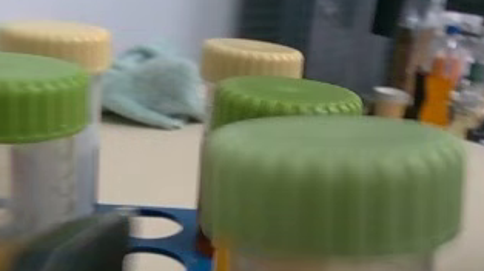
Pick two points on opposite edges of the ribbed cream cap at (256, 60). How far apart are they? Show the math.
Physical size ≈ 3.3 cm
Endpoints: (202, 60), (302, 60)
Apparent size = 302 − 202 = 100 px
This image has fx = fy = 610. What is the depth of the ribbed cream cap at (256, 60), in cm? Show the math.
Depth = focal length × physical size ÷ apparent size = 610 × 3.3 ÷ 100 = 20.1 cm
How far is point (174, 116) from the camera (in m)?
0.546
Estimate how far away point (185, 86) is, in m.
0.543
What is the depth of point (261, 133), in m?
0.084
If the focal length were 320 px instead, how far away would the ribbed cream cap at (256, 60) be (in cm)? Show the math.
Depth = focal length × physical size ÷ apparent size = 320 × 3.3 ÷ 100 = 10.6 cm
